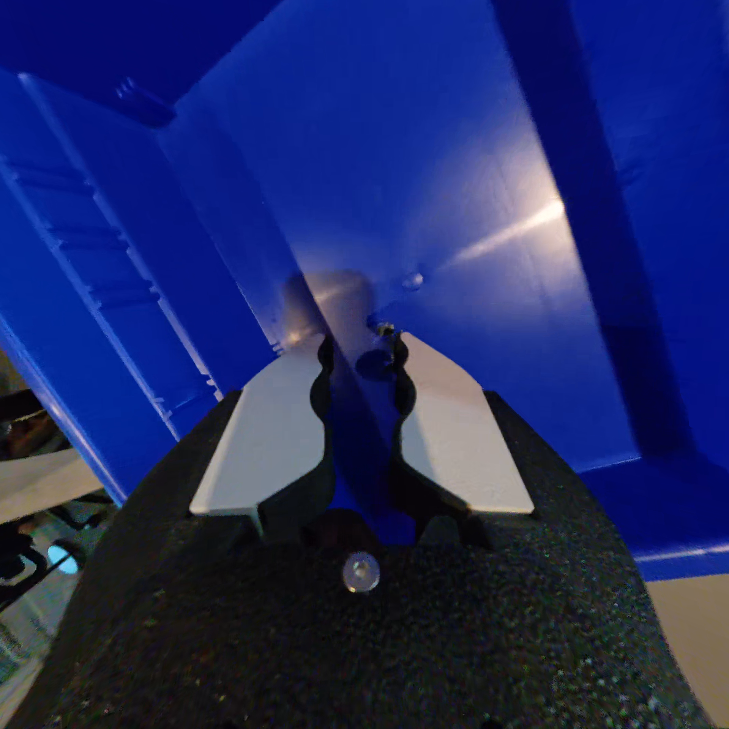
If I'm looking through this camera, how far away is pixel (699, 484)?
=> 0.134 m
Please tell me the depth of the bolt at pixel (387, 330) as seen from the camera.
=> 0.163 m
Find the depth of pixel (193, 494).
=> 0.065 m
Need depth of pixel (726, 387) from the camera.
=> 0.115 m
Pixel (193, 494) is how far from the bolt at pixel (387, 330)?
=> 0.119 m
